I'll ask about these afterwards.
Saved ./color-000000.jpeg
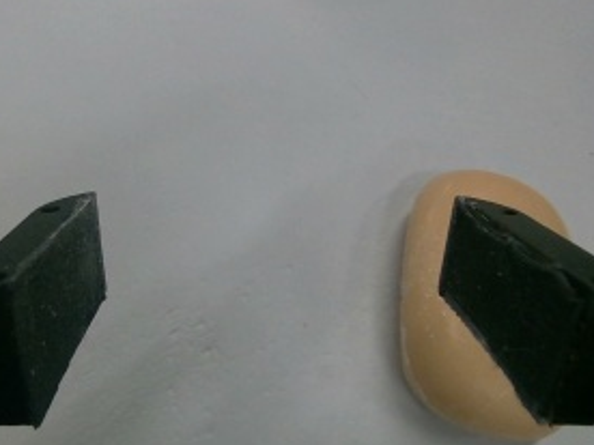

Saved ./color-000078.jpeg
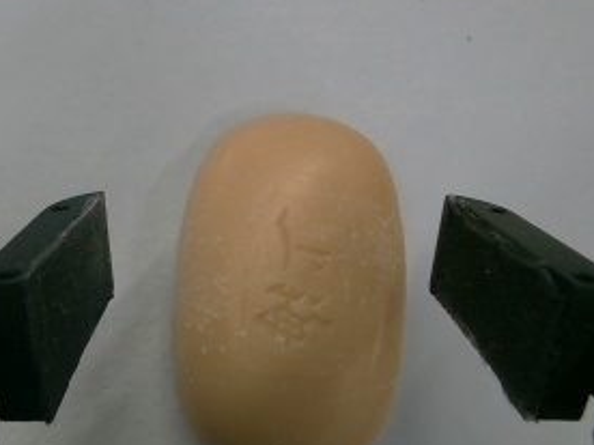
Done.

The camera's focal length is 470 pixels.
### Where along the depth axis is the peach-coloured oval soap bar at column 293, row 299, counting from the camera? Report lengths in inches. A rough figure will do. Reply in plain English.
The depth of the peach-coloured oval soap bar at column 293, row 299 is 3 inches.

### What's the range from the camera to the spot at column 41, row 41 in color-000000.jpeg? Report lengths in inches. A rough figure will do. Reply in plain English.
From the lens, the spot at column 41, row 41 in color-000000.jpeg is about 8 inches away.

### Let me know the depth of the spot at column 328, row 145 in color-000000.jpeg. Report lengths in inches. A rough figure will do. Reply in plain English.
In camera coordinates, the spot at column 328, row 145 in color-000000.jpeg has a depth of 8 inches.

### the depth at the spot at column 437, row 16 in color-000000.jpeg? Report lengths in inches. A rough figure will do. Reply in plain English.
The spot at column 437, row 16 in color-000000.jpeg appears at a camera distance of 10 inches.

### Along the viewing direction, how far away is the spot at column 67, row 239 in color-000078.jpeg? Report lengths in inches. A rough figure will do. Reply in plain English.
The camera is separated from the spot at column 67, row 239 in color-000078.jpeg by 3 inches.

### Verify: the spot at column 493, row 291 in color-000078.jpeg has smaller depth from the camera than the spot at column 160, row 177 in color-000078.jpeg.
Yes.

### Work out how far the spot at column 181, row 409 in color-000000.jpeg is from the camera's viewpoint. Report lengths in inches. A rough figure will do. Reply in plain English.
The spot at column 181, row 409 in color-000000.jpeg has a depth from the camera of 5 inches.

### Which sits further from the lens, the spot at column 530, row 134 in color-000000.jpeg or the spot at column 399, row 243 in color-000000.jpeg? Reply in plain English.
Ranking the spot at column 399, row 243 in color-000000.jpeg and the spot at column 530, row 134 in color-000000.jpeg by depth, the farther comes out as the spot at column 530, row 134 in color-000000.jpeg.

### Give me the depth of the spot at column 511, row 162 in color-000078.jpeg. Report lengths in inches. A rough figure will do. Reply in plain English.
The depth of the spot at column 511, row 162 in color-000078.jpeg is 6 inches.

